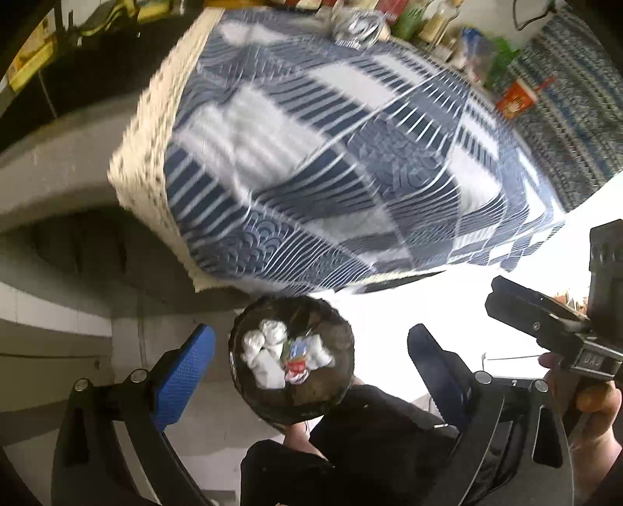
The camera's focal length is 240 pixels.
<question>Checking: how far is the round black-lined trash bin located at (292, 357) from my camera right now? Measure in m.</question>
<answer>0.461 metres.</answer>
<question>The spot at (320, 164) is how far from the camera? Measure in m.</question>
<answer>0.136 metres.</answer>
<question>What depth would a depth sensor at the camera report for the spot at (364, 90)? Measure in m.</question>
<answer>0.183 metres.</answer>
<question>Guess how far the spot at (495, 338) is from the lens. Measure in m.</question>
<answer>1.218 metres.</answer>
<question>Which is at less depth: the spot at (386, 324) or the spot at (513, 259)?</question>
<answer>The spot at (513, 259).</answer>
<question>What's the depth of the spot at (225, 360) in this frame? Measure in m.</question>
<answer>0.823 metres.</answer>
<question>So how far away from us is the spot at (439, 166) in this picture? Measure in m.</question>
<answer>0.170 metres.</answer>
